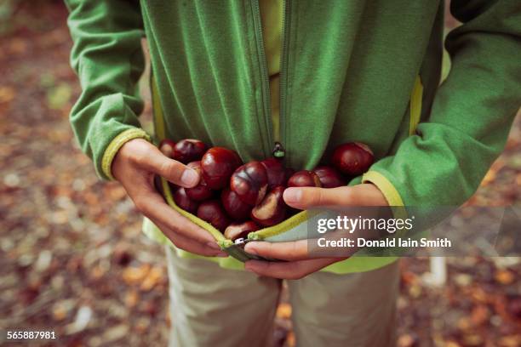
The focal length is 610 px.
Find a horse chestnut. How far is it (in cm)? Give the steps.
Position in the image: (249, 182)
Opposite edges: (249, 204), (251, 162)
Apparent span = sqrt((251 - 249)^2 + (204 - 162)^2) = 42 px
Real span ≈ 3.4 cm
Depth = focal length * real span / apparent span = 610 * 3.4 / 42 = 49.4 cm
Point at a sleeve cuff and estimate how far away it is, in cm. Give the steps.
Position in the image: (117, 146)
Opposite edges: (101, 169), (138, 127)
Apparent span = sqrt((138 - 101)^2 + (169 - 127)^2) = 56 px
Real span ≈ 4.6 cm
Depth = focal length * real span / apparent span = 610 * 4.6 / 56 = 50.1 cm
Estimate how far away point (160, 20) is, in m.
0.487
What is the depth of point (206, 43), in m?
0.480
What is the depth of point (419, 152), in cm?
46.7
